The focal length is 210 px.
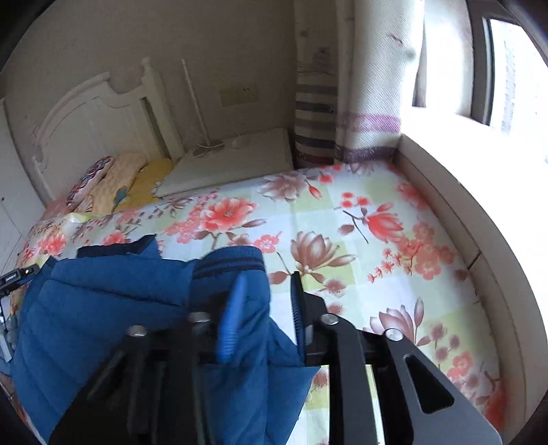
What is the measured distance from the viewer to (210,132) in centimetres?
92.9

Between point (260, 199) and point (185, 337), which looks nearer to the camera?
point (185, 337)

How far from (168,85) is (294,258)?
40.23 inches

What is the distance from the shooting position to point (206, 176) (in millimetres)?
710

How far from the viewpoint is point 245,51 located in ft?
2.191

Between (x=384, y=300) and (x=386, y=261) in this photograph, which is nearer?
(x=384, y=300)

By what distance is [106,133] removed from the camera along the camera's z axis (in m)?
0.822

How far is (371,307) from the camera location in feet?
0.539

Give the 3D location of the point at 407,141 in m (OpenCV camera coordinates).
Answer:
(0.201, -0.129, 0.257)

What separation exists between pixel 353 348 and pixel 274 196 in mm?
254

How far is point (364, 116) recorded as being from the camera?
0.255 m

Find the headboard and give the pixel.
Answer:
(92, 120)

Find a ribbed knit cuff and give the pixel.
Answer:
[233, 262]

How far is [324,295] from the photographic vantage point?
7.18 inches

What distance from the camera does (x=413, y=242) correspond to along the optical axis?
201mm

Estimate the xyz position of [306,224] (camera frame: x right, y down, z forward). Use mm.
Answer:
(37, -3, 250)

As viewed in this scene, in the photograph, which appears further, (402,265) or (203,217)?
(203,217)

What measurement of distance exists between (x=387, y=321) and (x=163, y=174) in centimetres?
95.9

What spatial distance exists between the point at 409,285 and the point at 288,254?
0.131m
